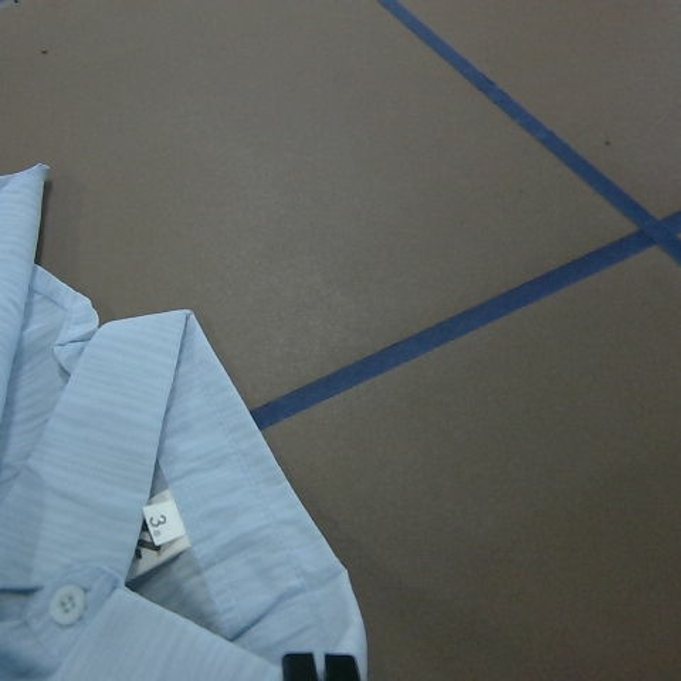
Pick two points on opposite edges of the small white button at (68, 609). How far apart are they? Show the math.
Real span: about 1.3 cm
Edges: (68, 585), (68, 624)
Span in the image = 624 - 585 = 39 px
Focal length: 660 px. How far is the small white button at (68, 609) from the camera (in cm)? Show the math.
Depth = focal length * real span / span in the image = 660 * 1.3 / 39 = 22.0 cm
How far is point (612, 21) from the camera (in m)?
0.39
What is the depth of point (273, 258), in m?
0.31
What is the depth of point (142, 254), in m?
0.32
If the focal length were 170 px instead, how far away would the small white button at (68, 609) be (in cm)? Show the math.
Depth = focal length * real span / span in the image = 170 * 1.3 / 39 = 5.7 cm
